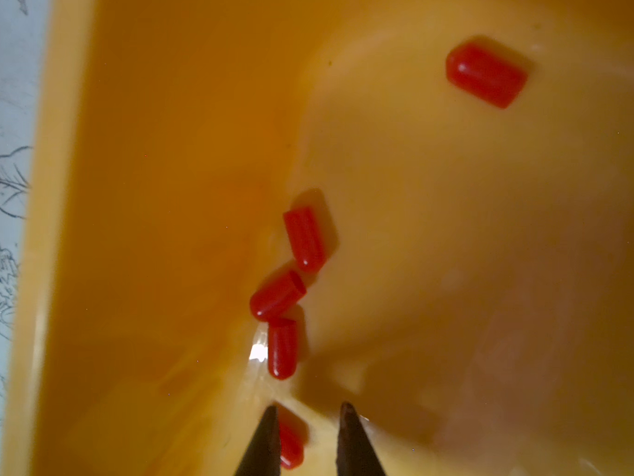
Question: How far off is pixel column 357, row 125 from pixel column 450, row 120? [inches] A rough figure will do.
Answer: 1 inch.

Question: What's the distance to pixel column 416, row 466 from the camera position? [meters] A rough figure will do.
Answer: 0.10 meters.

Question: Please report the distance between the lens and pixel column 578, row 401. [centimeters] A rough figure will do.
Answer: 9 centimeters.

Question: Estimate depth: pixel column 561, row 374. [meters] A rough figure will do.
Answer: 0.09 meters.

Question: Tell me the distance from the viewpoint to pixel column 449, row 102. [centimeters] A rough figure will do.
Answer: 9 centimeters.

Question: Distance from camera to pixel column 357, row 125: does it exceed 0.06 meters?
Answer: Yes.

